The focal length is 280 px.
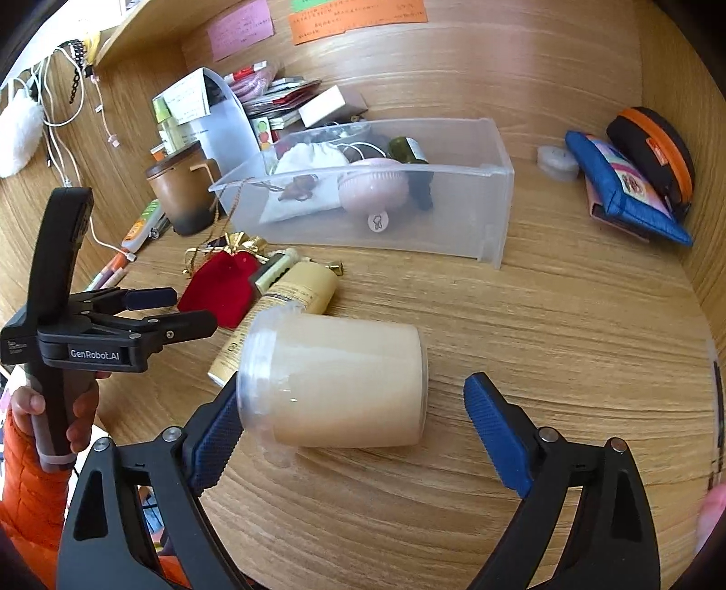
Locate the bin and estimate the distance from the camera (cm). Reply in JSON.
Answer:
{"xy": [363, 227], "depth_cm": 21.3}

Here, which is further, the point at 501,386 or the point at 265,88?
the point at 265,88

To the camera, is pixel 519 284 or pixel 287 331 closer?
pixel 287 331

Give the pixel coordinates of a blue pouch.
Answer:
(626,186)

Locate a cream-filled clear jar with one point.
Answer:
(336, 381)

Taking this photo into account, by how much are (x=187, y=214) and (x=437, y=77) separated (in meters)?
0.389

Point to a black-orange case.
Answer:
(654,150)

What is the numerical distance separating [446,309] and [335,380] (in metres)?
0.108

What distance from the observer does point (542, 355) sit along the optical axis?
137mm

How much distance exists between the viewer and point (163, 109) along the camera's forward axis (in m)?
0.284

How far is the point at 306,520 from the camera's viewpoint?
0.103 metres

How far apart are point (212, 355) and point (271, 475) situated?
10.2 centimetres

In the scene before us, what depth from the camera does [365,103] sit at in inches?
13.78

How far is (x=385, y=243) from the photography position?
219 millimetres

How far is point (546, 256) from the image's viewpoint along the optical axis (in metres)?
0.188

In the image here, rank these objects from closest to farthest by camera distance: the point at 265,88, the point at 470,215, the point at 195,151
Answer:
the point at 470,215 → the point at 195,151 → the point at 265,88

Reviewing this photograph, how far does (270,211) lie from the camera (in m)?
0.231

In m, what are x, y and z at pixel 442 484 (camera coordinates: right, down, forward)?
(0.039, 0.084, 0.106)

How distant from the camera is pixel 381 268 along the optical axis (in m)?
0.213

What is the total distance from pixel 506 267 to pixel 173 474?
0.222 m

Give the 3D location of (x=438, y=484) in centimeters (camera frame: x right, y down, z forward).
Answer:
(3.7, 8.4, 10.6)
